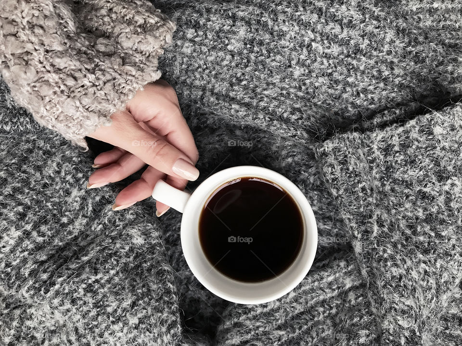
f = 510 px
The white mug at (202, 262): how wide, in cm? roughly 8.5 cm
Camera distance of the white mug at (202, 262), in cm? Roughly 32.5 cm from the viewpoint.
